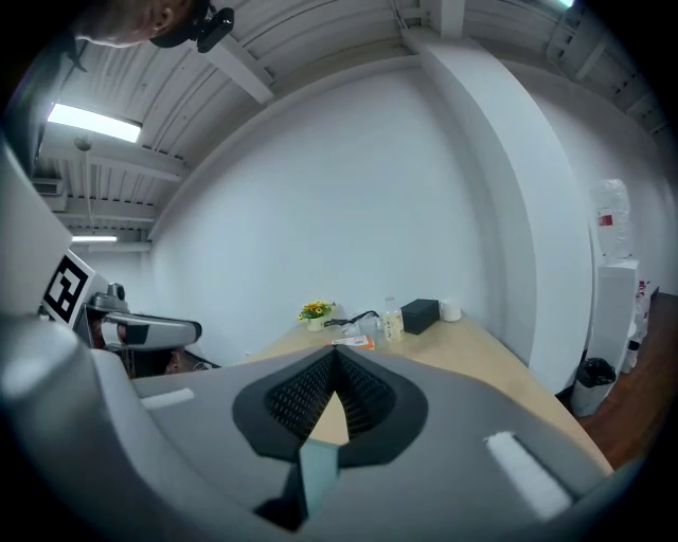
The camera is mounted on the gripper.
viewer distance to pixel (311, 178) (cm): 97
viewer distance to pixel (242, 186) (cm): 116
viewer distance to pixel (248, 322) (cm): 124
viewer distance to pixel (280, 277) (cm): 109
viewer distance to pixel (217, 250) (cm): 131
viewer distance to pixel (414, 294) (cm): 83
